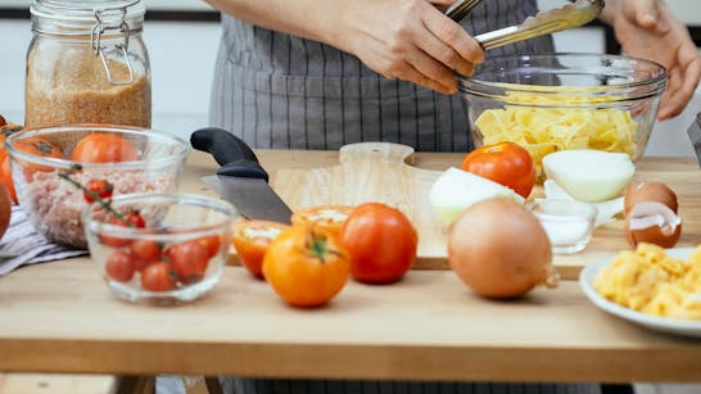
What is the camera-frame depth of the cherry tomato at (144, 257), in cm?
161.5
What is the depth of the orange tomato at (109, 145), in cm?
178.7
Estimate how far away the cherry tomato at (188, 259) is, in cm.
161.6
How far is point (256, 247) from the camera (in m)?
1.696
